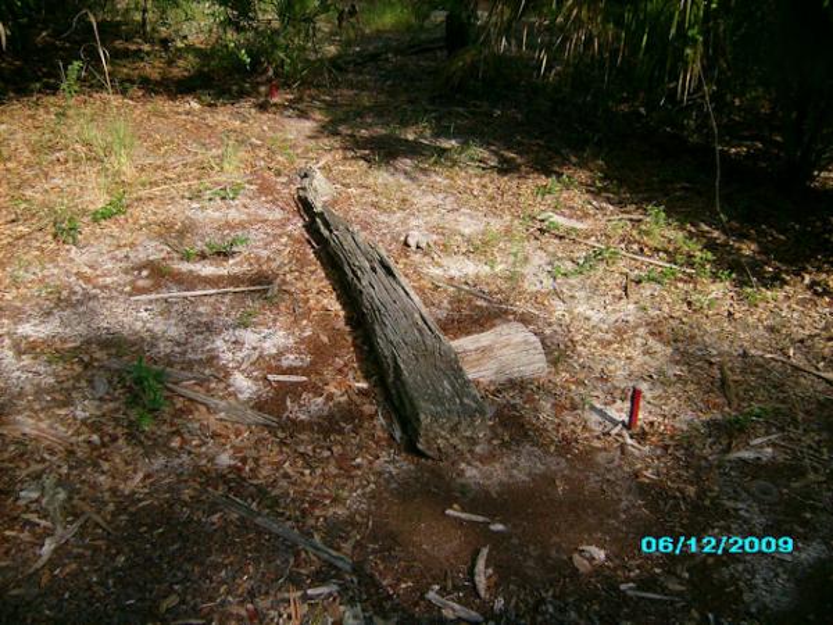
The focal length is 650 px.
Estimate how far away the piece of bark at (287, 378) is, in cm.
335.2
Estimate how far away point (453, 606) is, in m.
2.340
